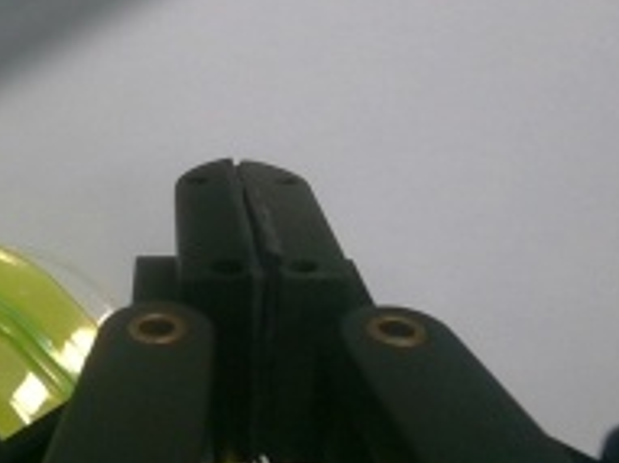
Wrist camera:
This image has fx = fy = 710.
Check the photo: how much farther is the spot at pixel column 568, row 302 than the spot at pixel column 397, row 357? 10.7 centimeters
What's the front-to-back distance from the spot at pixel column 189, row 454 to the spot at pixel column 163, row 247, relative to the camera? 10.4 centimeters
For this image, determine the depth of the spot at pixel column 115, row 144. 17.2 centimeters
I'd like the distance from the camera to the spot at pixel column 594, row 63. 22.1 centimeters
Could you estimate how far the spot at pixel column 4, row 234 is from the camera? 15.5 centimeters
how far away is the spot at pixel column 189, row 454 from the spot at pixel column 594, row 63 19.8 centimeters
